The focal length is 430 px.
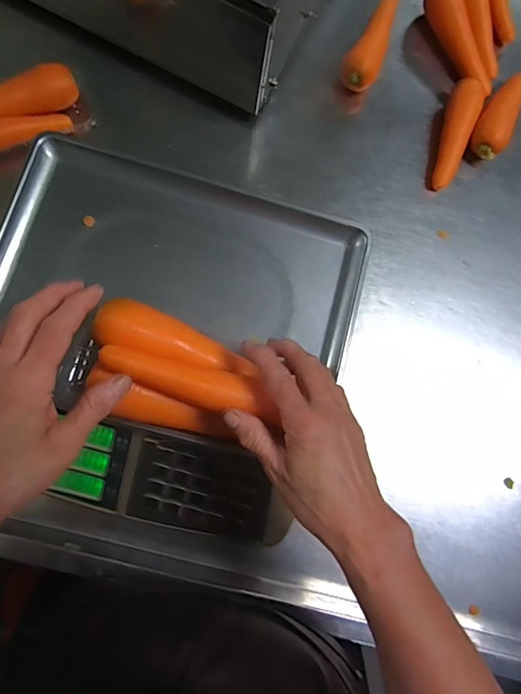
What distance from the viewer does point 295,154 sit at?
1.860 feet

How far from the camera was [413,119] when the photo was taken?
1.906 ft

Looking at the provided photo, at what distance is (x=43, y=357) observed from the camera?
0.873 feet

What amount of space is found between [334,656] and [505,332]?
410 mm

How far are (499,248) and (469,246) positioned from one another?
0.129ft

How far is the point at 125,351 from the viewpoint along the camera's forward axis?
32.9 centimetres

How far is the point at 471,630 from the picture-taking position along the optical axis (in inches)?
19.39

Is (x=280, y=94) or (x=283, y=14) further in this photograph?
(x=280, y=94)

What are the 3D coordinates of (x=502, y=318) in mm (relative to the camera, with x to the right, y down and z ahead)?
(307, -36, 543)

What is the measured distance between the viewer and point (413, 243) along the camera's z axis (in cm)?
55.2

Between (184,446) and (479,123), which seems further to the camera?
(479,123)

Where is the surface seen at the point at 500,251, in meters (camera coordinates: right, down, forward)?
(0.316, -0.126, 0.556)

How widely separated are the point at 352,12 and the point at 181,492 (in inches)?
27.61

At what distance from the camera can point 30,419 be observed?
10.31 inches

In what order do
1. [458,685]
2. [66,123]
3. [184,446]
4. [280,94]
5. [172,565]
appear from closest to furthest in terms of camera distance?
[458,685] < [184,446] < [172,565] < [66,123] < [280,94]

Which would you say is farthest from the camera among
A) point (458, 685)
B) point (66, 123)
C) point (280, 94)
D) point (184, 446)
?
point (280, 94)

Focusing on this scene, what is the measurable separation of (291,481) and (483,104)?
57.6cm

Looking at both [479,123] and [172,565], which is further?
[479,123]

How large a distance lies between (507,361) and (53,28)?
76.3cm

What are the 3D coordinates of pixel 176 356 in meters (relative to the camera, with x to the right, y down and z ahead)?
(-0.068, 0.008, 0.347)

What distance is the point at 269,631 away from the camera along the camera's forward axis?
0.367 meters

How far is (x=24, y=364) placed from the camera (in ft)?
0.865

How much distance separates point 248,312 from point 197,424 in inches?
4.66
